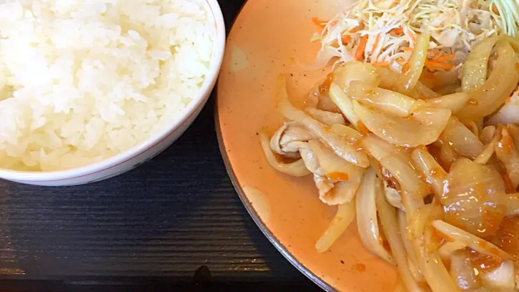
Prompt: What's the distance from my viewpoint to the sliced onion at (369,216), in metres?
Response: ~0.346 metres

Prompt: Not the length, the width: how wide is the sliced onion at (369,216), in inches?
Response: ~0.4 inches

